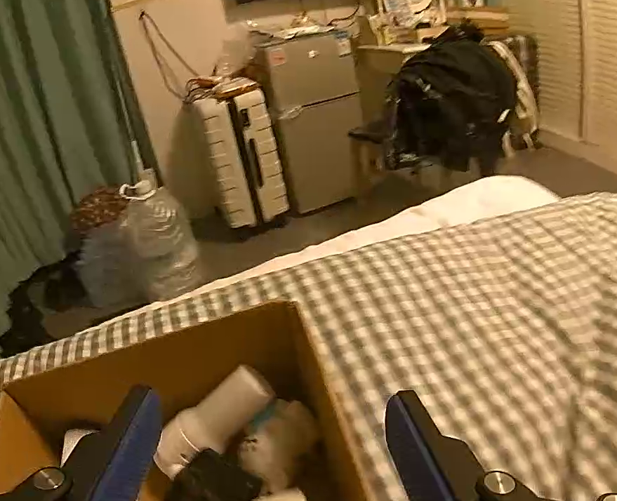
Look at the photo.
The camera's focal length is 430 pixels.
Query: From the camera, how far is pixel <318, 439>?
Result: 27.5 centimetres
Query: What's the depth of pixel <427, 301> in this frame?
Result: 39.3 centimetres
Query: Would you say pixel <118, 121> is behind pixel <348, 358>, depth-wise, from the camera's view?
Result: Yes
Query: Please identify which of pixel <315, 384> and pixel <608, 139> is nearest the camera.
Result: Pixel <315, 384>
